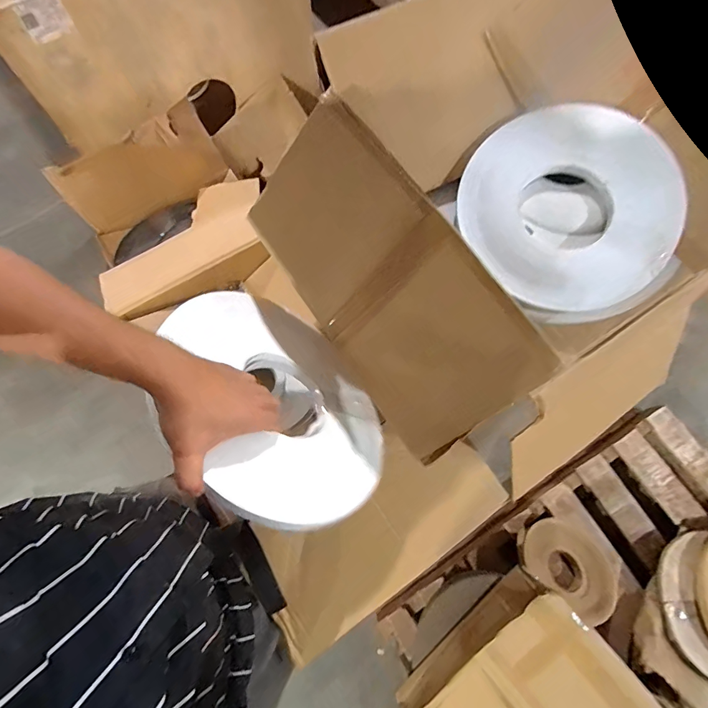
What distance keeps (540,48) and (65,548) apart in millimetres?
822

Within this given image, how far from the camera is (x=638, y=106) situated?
53.3cm

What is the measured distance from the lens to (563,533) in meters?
1.203

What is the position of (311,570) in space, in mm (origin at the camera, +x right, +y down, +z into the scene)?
(-69, 348, 650)

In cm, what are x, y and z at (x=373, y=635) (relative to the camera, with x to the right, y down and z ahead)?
(5.9, 87.1, 125.1)

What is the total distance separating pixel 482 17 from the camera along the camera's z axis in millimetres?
537

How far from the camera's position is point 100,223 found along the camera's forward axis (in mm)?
1182

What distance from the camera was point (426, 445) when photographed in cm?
53.8

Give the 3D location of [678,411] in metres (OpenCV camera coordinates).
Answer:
(1.268, 0.223, 1.579)

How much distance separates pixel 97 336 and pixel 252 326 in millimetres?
264

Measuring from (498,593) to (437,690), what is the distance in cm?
26.1

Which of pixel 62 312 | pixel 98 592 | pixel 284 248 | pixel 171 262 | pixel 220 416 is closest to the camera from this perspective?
pixel 98 592

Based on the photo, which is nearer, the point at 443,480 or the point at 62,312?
the point at 62,312

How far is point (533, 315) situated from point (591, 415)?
1.432 ft

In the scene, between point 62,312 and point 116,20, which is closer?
point 62,312

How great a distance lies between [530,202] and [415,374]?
0.288m

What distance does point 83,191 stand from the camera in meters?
1.095

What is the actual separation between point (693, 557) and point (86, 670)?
57.42 inches

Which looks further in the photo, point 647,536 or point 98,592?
point 647,536

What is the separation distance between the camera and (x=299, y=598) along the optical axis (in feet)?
2.077

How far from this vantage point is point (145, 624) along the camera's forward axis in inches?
11.78

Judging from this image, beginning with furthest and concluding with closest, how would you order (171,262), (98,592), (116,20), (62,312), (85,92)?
1. (85,92)
2. (116,20)
3. (171,262)
4. (62,312)
5. (98,592)

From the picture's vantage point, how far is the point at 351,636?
4.218ft
